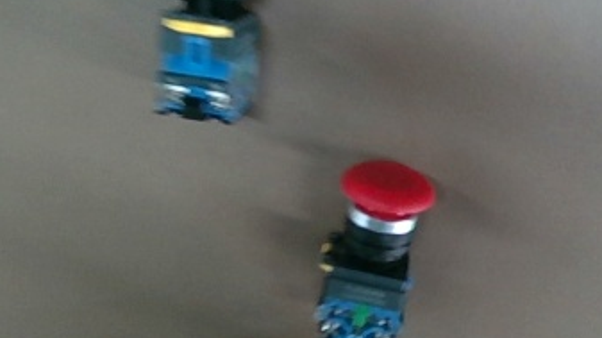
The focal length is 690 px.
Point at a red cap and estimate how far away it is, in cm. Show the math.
Pixel: (386, 188)
Endpoints: (343, 189), (433, 189)
Span in pixels = 433 - 343 = 90 px
True span ≈ 3.7 cm
Depth = focal length * true span / span in pixels = 690 * 3.7 / 90 = 28.4 cm
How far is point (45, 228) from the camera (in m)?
0.317
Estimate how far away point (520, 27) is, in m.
0.282
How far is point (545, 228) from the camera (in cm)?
30.7
